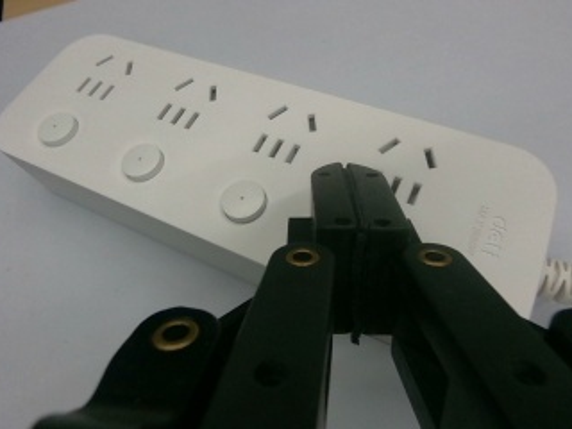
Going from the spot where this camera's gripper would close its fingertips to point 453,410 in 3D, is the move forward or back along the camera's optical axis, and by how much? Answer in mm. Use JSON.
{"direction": "back", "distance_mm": 53}

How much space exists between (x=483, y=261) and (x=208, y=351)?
0.08 metres

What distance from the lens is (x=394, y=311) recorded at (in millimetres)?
86

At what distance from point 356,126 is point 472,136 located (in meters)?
0.04

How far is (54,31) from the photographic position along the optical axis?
255 mm

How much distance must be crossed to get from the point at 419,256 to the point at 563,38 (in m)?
0.18

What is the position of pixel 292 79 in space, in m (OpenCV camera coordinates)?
(0.004, -0.069, 0.199)

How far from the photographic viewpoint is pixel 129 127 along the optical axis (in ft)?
0.51

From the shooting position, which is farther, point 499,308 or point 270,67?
point 270,67

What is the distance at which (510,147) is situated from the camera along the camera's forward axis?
121 millimetres

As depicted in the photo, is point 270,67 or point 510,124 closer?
point 510,124

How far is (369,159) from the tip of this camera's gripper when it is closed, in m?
0.03

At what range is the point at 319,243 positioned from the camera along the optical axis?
0.08 metres

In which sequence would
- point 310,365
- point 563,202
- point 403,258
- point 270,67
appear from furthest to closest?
point 270,67 > point 563,202 > point 403,258 > point 310,365

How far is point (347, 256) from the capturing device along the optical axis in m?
0.08

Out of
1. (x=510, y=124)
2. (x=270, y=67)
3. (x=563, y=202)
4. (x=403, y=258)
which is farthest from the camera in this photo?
(x=270, y=67)

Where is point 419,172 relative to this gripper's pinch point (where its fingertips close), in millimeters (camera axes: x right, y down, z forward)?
(24, -16, 11)

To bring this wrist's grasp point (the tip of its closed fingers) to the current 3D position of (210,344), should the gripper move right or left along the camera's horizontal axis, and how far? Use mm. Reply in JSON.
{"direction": "left", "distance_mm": 30}

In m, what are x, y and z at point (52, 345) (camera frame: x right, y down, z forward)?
(-0.087, 0.049, 0.151)

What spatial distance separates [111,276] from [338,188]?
109 mm

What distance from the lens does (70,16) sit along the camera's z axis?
25.9 cm

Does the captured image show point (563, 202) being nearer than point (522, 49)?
Yes

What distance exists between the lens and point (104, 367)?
0.472 feet

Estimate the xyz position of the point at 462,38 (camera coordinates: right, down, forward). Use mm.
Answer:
(91, -91, 193)

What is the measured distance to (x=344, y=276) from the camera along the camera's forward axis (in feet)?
0.28

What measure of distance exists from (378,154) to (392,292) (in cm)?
5.8

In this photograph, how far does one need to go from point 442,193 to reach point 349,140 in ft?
0.12
